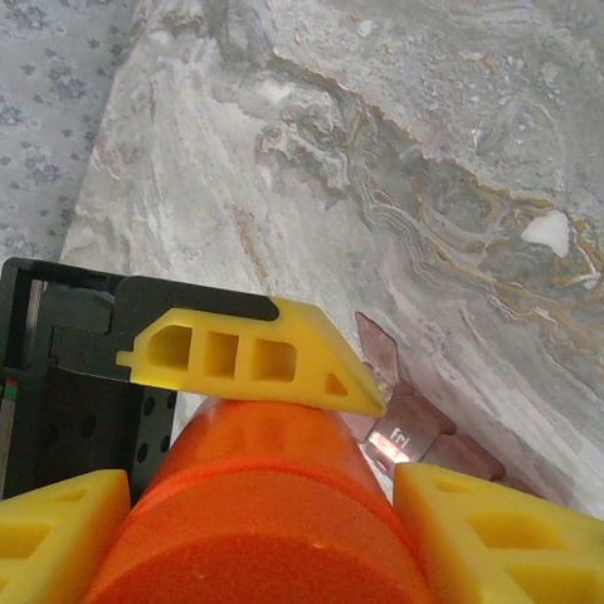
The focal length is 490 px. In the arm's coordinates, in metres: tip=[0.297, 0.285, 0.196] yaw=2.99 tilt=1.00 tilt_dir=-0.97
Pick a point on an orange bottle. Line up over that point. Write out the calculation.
Orange bottle: at (264, 508)
Going straight down, the gripper lands at: (557, 438)
Gap right in the picture ~ 0.027 m (as if seen from straight overhead; perspective puts the point's pixel left of the landing spot)
Gap up in the picture ~ 0.002 m
Picture right, in the arm's axes = (cos(yaw), sin(yaw)) = (cos(2.99), sin(2.99)) = (-0.989, 0.151)
Picture up, in the arm's axes = (-sin(yaw), cos(yaw)) = (-0.151, -0.989)
Move = gap right * picture right + gap up * picture up = 0.027 * (-0.989, 0.151) + 0.002 * (-0.151, -0.989) = (-0.027, 0.002) m
Target = tip + move = (0.297, 0.285) + (-0.027, 0.002) = (0.270, 0.287) m
Distance to move = sqrt((-0.027)**2 + 0.002**2) = 0.027 m
Already lined up (within 0.02 m)? 0.027 >= 0.02, so no
